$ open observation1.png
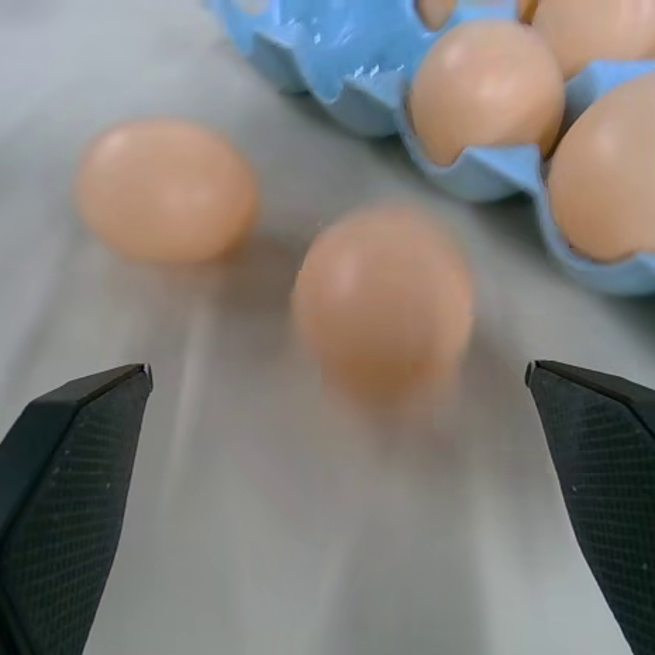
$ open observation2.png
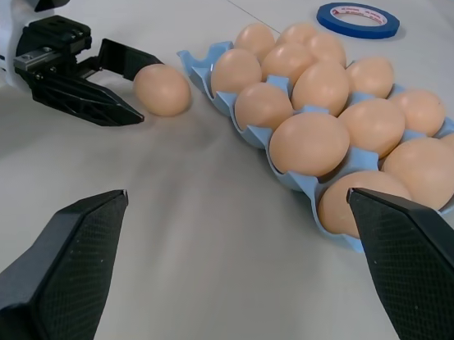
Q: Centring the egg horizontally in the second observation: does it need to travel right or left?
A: left
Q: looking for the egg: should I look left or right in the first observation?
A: left
